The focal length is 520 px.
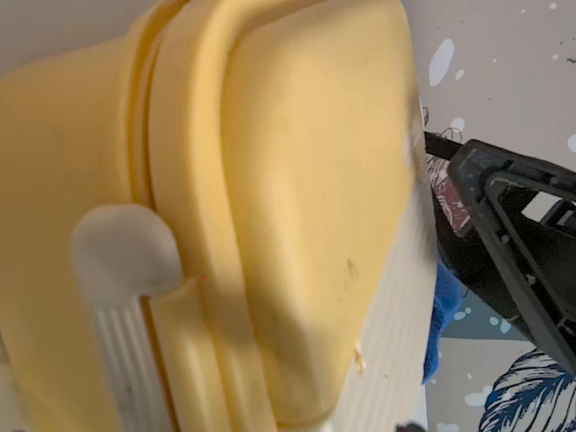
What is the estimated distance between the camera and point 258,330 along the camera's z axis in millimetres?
100

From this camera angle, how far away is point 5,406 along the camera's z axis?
0.134m

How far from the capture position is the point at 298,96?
0.102 meters

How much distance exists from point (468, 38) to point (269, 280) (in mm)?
772

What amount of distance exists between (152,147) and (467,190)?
143 millimetres

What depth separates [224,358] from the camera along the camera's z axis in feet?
0.316

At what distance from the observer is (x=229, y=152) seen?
0.300 ft

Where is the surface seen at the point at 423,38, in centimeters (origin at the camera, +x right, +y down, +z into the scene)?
(19.7, -25.4, 80.1)

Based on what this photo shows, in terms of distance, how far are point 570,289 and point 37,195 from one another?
189 mm

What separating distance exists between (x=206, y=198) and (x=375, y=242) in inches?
3.04

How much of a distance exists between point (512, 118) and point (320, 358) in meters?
0.731

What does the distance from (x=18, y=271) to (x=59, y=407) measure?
3.6 centimetres

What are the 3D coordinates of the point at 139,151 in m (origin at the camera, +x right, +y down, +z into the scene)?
(-0.027, -0.011, 0.090)

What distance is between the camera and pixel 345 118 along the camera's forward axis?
0.131 metres

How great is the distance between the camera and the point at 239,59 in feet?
0.314

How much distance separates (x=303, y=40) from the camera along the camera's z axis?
0.352 feet

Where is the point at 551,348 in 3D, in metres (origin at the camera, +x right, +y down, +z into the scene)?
(0.090, 0.042, 0.206)

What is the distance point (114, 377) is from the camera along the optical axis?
0.313 ft
